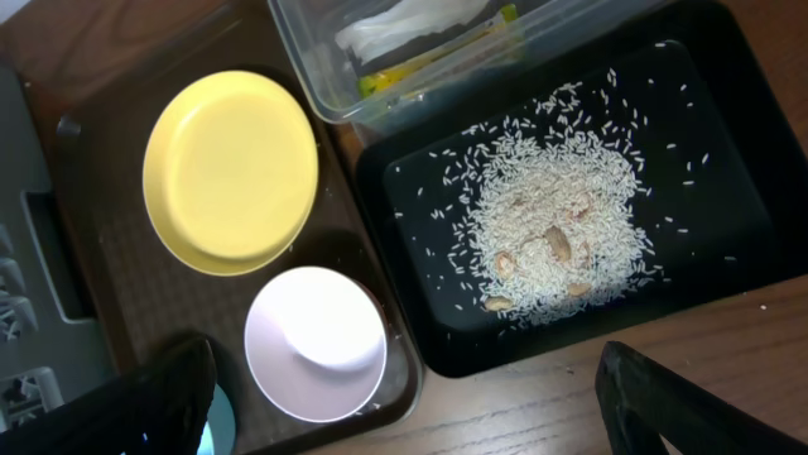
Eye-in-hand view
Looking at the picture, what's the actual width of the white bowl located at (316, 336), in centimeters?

11.5 centimeters.

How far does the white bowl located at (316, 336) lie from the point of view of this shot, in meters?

0.361 meters.

